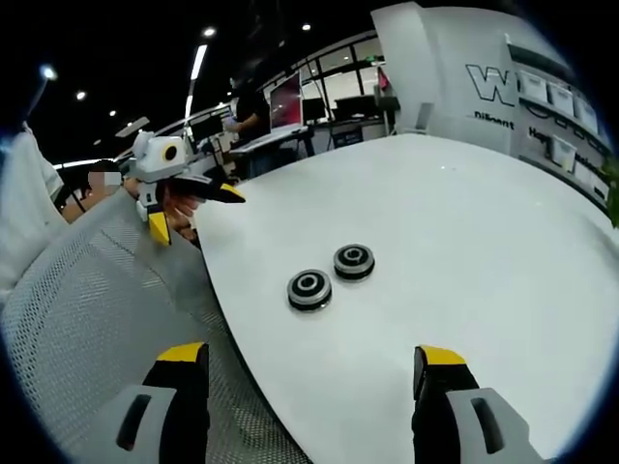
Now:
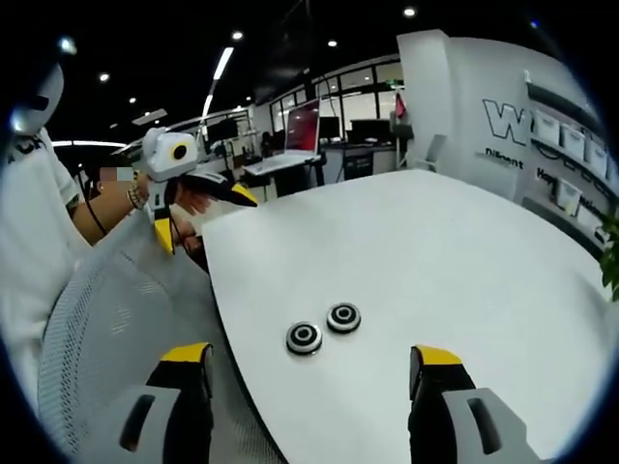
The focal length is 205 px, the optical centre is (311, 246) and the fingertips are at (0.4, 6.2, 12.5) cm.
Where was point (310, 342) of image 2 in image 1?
[317, 292]
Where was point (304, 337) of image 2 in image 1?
[308, 287]
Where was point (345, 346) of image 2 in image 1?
[360, 293]
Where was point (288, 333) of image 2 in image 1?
[290, 284]
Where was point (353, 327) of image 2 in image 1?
[366, 269]
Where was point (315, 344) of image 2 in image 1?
[323, 294]
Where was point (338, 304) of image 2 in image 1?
[346, 246]
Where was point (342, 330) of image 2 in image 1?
[354, 273]
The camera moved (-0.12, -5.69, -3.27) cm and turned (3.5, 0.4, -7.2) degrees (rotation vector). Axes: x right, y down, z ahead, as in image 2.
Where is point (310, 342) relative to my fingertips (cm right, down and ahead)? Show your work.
Match in image 1: (317, 292)
Lens distortion: too large to triangulate
Estimated depth ≈ 21.3 cm
Right of the camera ≈ -0.1 cm
Down from the camera ≈ 10.8 cm
From the fingertips = (right, down, depth) - fingertips = (-0.1, 10.8, 21.3) - (0.4, 6.2, 12.5) = (-0.5, 4.6, 8.8) cm
Between the fingers? no
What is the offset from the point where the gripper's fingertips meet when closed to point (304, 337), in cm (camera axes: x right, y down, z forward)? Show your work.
Match in image 1: (308, 287)
Lens distortion: too large to triangulate
Estimated depth ≈ 21.8 cm
Right of the camera ≈ -0.9 cm
Down from the camera ≈ 10.5 cm
From the fingertips = (right, down, depth) - fingertips = (-0.9, 10.5, 21.8) - (0.4, 6.2, 12.5) = (-1.3, 4.3, 9.3) cm
Between the fingers? no
